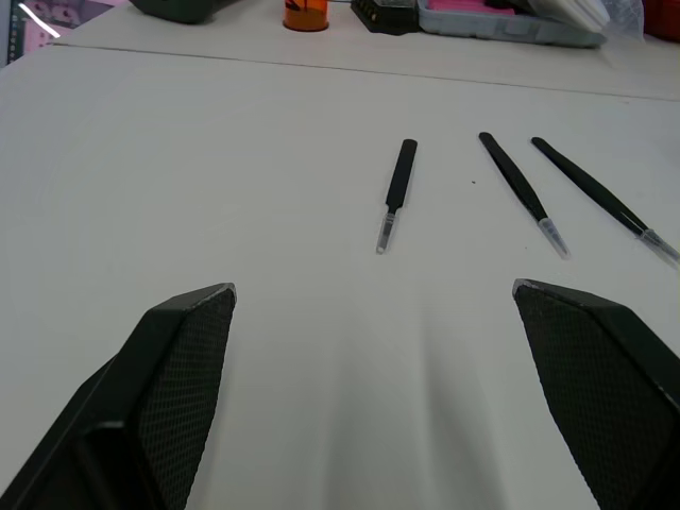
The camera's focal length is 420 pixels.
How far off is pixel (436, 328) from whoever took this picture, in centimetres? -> approx. 16.6 centimetres
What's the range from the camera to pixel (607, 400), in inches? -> approx. 2.7 inches
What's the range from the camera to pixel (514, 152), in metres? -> approx. 0.275 metres
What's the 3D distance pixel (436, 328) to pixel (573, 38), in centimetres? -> approx. 43.9 centimetres
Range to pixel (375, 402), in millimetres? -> approx. 143 millimetres
